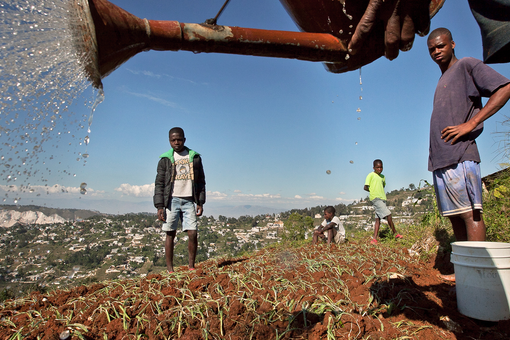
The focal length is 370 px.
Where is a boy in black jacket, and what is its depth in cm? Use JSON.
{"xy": [179, 194], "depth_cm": 334.4}
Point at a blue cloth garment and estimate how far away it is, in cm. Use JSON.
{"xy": [459, 110], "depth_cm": 215.0}
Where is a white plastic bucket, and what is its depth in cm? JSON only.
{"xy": [485, 279], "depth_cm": 180.7}
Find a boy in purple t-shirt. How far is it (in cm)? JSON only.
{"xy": [462, 133], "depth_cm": 203.8}
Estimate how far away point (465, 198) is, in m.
2.10
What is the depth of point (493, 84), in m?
2.02
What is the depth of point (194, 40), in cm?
121.5
